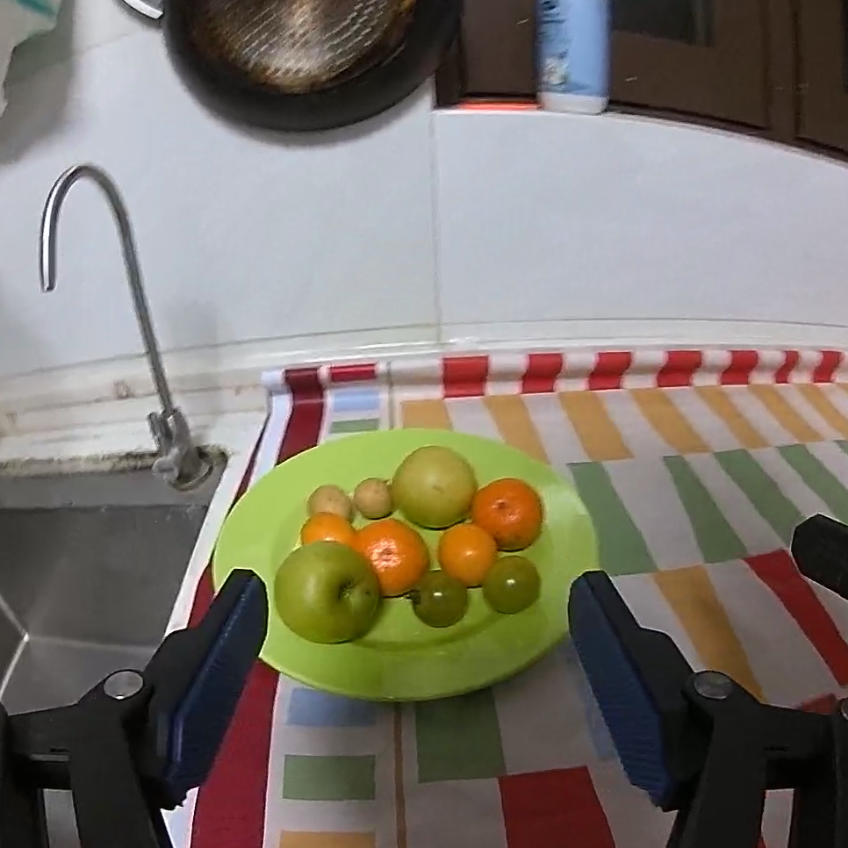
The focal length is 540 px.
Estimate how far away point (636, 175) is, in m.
0.398
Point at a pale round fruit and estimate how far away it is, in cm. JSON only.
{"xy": [433, 485], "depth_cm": 30.9}
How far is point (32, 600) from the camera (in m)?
0.308
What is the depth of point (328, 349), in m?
0.473
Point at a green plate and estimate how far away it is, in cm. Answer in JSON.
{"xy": [513, 632], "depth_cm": 24.9}
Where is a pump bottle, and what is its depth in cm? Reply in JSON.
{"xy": [570, 27], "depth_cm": 33.1}
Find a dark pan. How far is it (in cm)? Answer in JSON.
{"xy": [309, 17], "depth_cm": 28.4}
